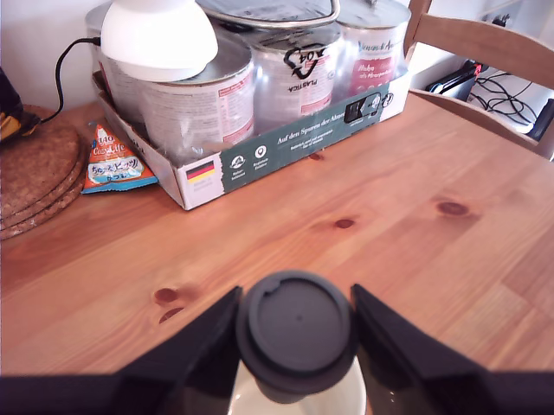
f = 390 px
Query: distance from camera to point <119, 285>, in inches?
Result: 12.1
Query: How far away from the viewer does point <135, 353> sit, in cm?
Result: 26.7
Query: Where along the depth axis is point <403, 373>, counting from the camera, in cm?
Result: 8.4
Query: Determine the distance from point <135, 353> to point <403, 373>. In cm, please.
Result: 23.0
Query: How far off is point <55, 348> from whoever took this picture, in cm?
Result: 26.7
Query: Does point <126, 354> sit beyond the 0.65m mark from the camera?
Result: no
